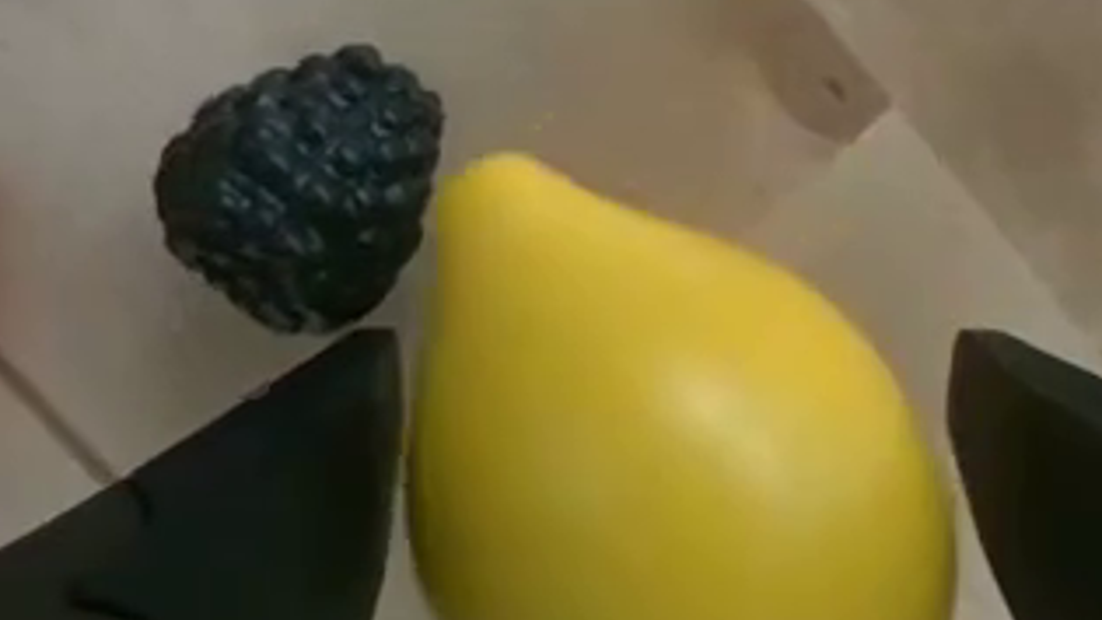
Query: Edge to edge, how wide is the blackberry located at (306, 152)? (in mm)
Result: Best guess: 23 millimetres.
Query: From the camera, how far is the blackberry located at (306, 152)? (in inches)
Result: I'd estimate 4.0 inches.
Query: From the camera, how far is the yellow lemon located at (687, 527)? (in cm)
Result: 8.3 centimetres or so.
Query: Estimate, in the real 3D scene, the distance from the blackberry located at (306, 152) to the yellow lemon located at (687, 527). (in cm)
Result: About 4.6 centimetres.
